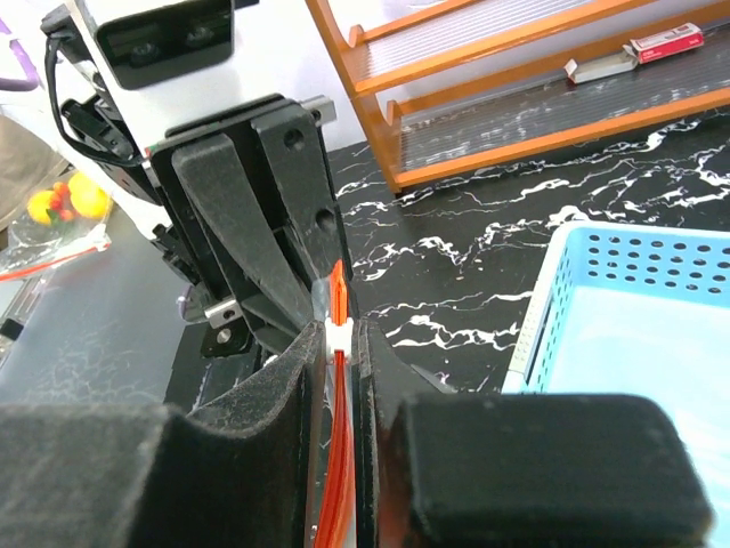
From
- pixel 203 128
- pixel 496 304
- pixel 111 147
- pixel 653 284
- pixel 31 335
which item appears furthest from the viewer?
pixel 31 335

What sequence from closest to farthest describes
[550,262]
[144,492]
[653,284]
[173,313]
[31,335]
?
[144,492] < [550,262] < [653,284] < [173,313] < [31,335]

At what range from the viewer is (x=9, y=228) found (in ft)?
2.895

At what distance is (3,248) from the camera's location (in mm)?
869

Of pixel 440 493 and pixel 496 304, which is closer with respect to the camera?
pixel 440 493

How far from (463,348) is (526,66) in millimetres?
437

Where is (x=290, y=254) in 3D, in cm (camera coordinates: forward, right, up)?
(18.5, -3.1, 1.0)

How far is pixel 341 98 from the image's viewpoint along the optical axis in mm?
693

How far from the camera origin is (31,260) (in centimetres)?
84.2

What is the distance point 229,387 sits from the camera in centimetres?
51.0

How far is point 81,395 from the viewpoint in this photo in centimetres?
59.8

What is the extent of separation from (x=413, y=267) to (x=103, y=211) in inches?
26.47

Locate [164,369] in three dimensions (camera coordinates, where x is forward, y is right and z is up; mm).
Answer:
(567, -255, -116)

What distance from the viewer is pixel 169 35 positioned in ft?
0.452

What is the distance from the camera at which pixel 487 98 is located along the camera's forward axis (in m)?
0.649

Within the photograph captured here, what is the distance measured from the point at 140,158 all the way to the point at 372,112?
0.326 meters

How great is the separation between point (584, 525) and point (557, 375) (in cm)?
38.7

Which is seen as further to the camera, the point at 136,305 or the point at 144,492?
the point at 136,305

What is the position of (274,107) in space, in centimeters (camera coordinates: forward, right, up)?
(17.1, -3.5, 6.5)

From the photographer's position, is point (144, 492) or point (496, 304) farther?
point (496, 304)

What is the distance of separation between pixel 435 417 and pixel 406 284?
47.1 centimetres

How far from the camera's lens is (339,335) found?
0.145m

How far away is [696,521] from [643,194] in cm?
51.4
